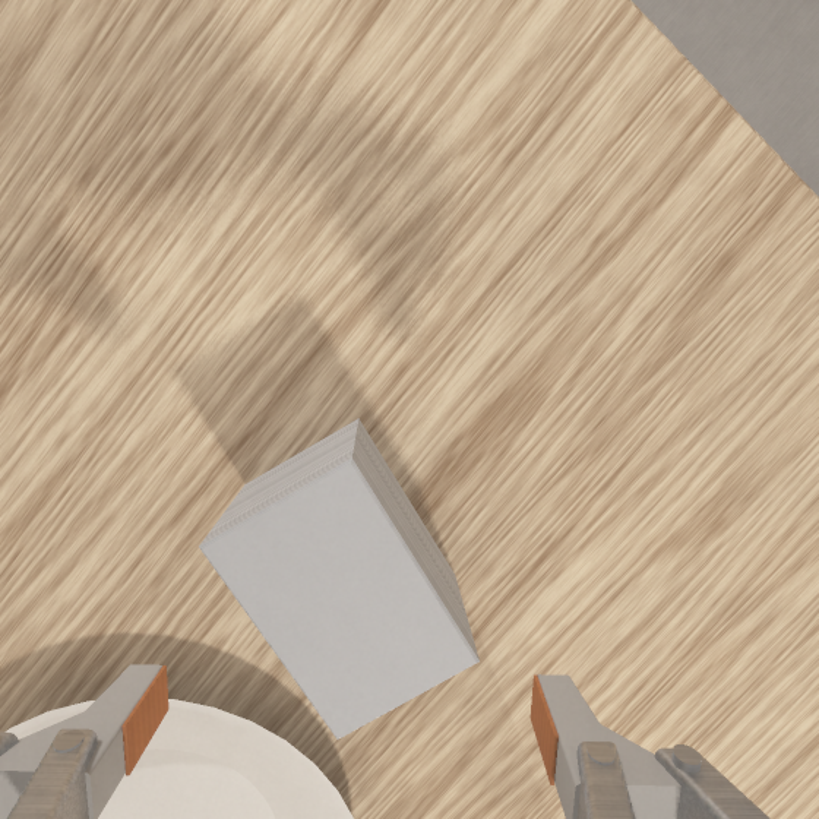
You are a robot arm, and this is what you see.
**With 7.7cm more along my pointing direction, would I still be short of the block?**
no

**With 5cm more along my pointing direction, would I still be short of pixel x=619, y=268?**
yes

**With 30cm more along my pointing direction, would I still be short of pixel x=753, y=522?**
no

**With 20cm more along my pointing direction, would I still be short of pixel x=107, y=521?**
no

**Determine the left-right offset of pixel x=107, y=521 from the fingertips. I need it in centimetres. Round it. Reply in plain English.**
Just about 10cm left.

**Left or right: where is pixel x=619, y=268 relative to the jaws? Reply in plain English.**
The answer is right.

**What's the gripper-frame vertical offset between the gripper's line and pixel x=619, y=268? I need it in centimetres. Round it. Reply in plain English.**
10cm up in the tool frame.

